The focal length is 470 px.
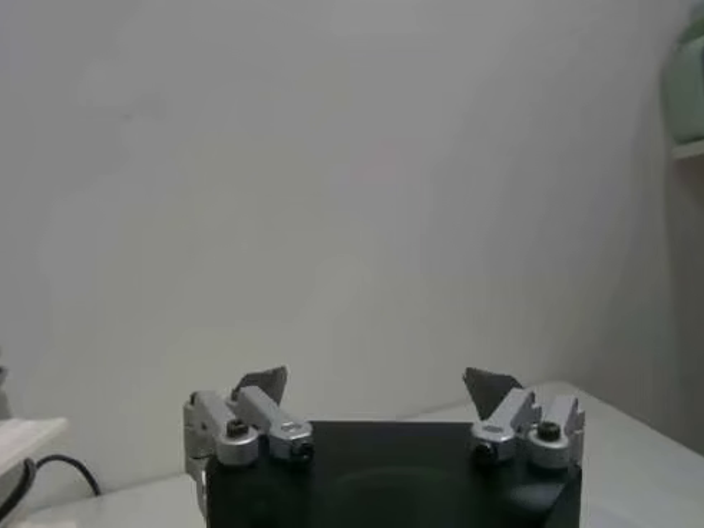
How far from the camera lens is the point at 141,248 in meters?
0.60

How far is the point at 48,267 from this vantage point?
1.936 feet

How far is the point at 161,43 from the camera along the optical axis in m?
0.59

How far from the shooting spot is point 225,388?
61.4cm

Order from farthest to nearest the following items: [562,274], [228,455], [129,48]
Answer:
[562,274] > [129,48] > [228,455]

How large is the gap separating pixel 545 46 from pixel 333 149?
12.61 inches

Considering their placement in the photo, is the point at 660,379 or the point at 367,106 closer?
the point at 367,106

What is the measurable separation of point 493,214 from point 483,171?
60 millimetres

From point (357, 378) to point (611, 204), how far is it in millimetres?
429

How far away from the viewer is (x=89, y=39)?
57.9 centimetres

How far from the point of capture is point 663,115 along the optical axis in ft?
2.14

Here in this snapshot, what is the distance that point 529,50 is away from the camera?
62.7 cm

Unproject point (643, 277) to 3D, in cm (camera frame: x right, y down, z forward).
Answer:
(41.8, 2.0, 66.7)

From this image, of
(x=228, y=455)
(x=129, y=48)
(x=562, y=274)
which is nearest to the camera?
(x=228, y=455)

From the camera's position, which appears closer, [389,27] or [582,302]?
[389,27]

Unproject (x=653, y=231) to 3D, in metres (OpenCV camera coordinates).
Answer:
(0.430, -0.046, 0.664)

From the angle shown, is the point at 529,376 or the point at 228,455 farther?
the point at 529,376

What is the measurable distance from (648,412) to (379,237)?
48.0cm

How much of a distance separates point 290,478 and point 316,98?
547mm

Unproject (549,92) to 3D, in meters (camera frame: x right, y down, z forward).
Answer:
(0.269, -0.233, 0.634)

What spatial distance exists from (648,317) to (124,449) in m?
0.75

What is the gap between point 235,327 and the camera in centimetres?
61.3

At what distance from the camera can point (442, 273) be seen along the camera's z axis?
25.05 inches
